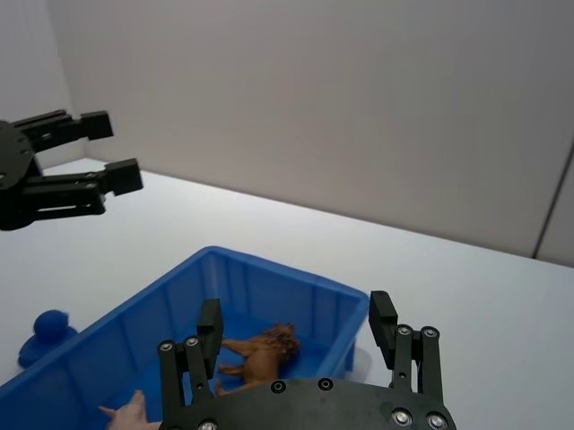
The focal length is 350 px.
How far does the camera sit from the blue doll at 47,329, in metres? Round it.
Around 0.31m

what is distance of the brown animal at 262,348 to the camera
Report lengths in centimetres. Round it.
Around 30cm

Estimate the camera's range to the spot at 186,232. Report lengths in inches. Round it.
Around 22in

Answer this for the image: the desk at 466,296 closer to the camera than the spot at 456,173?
Yes

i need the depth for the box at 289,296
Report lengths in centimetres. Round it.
Around 33cm

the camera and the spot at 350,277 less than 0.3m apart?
No

